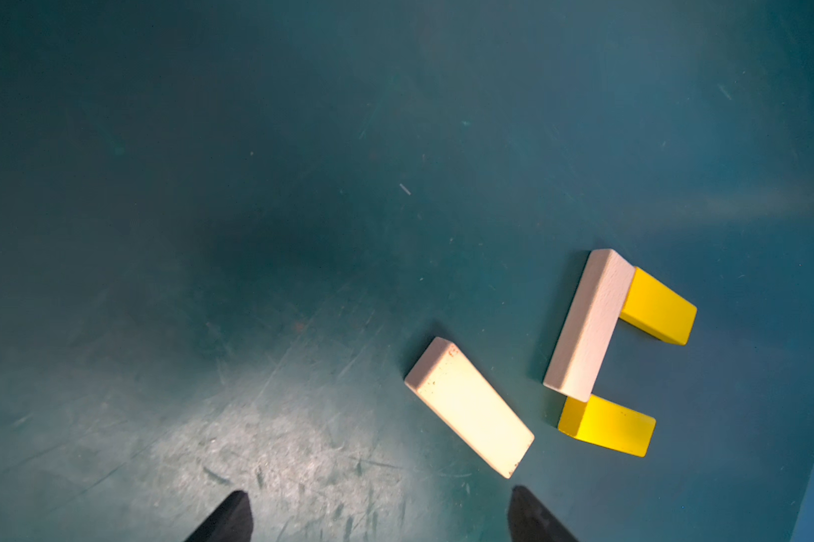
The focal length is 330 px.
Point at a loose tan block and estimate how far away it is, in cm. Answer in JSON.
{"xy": [469, 406], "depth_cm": 17.2}
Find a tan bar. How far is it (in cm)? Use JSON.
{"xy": [587, 324], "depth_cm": 20.0}
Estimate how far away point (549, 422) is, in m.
0.218
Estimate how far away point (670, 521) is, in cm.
30.9
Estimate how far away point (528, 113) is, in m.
0.178
